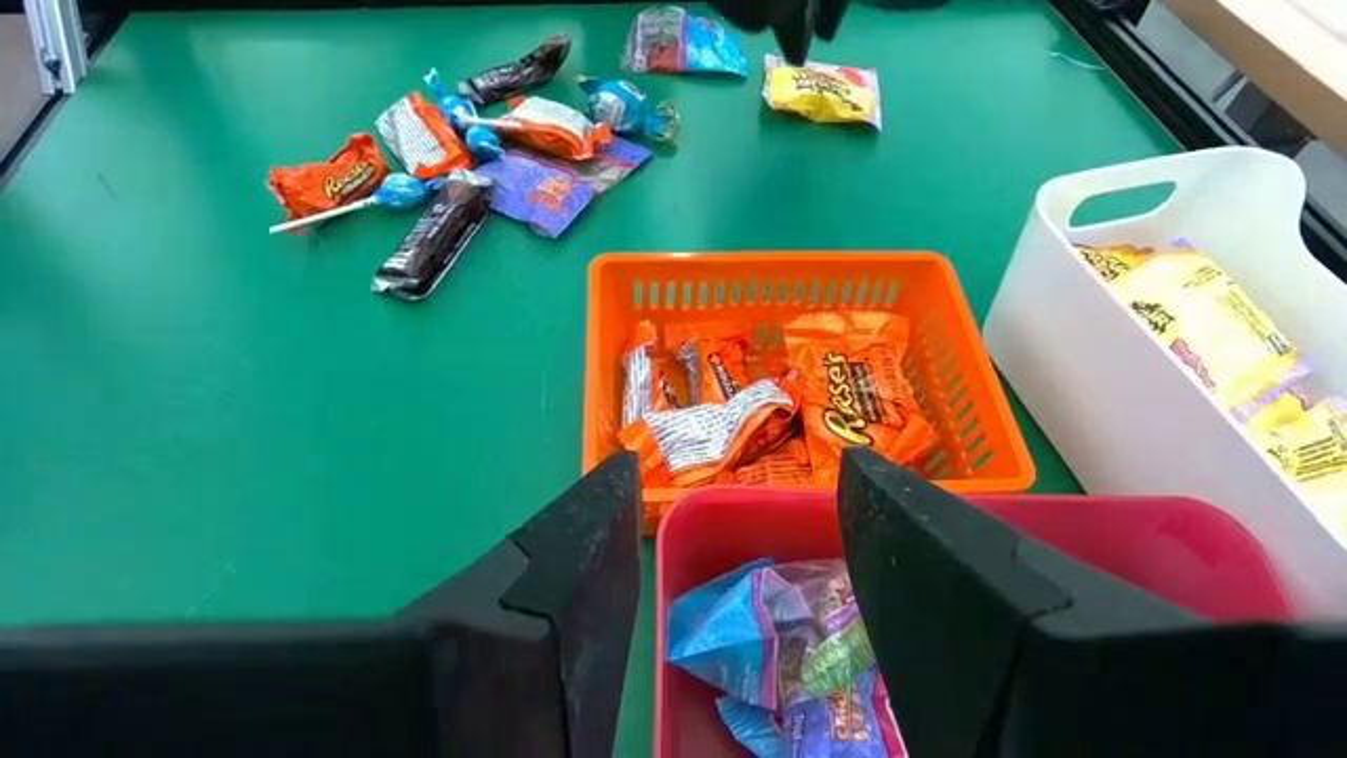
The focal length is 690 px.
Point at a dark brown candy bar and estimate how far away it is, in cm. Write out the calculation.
Location: (413, 270)
Endpoints: (416, 223), (458, 255)
Span in the image = sqrt((458 - 416)^2 + (255 - 223)^2) = 53 px
Actual span ≈ 2.6 cm
Distance from the camera = focal length * actual span / span in the image = 690 * 2.6 / 53 = 33.8 cm
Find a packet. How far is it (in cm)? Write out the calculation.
Location: (821, 91)
Endpoints: (765, 83), (878, 100)
Span in the image = sqrt((878 - 765)^2 + (100 - 83)^2) = 114 px
Actual span ≈ 7.5 cm
Distance from the camera = focal length * actual span / span in the image = 690 * 7.5 / 114 = 45.4 cm
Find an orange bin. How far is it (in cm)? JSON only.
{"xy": [760, 287], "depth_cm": 29.5}
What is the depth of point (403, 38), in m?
0.491
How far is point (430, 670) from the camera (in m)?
0.037
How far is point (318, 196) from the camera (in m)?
0.359
